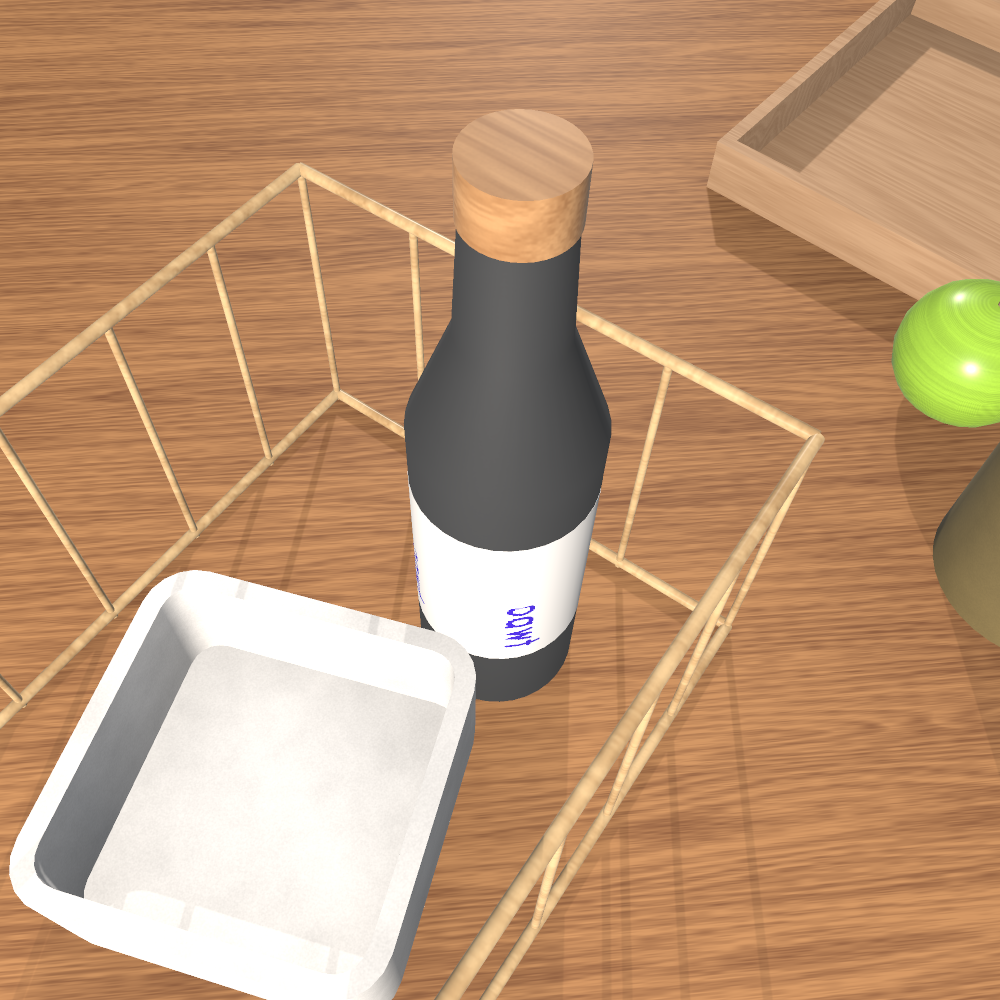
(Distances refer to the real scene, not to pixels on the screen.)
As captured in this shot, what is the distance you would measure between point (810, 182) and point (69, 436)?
1.251 feet

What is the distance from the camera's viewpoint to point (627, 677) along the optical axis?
399mm

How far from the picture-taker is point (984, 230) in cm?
54.2

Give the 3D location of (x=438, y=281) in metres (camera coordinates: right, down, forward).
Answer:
(-0.031, -0.111, 0.515)

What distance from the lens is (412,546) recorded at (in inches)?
16.90

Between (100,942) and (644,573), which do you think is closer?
(100,942)

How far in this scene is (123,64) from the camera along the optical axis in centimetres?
60.5

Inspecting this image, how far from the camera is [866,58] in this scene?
2.048 feet

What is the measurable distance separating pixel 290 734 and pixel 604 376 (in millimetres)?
220

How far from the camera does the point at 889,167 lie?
1.865ft

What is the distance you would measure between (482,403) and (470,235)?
0.050 m

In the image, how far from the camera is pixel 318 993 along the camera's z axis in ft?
0.949

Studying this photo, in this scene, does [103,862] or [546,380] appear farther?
[103,862]

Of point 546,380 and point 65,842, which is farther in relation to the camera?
point 65,842

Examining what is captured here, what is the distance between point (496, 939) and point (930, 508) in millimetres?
308

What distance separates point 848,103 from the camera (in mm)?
599

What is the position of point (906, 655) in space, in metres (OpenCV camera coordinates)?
(0.163, 0.062, 0.408)

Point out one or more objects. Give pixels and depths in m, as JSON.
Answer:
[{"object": "bin", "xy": [256, 792], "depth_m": 0.368}]
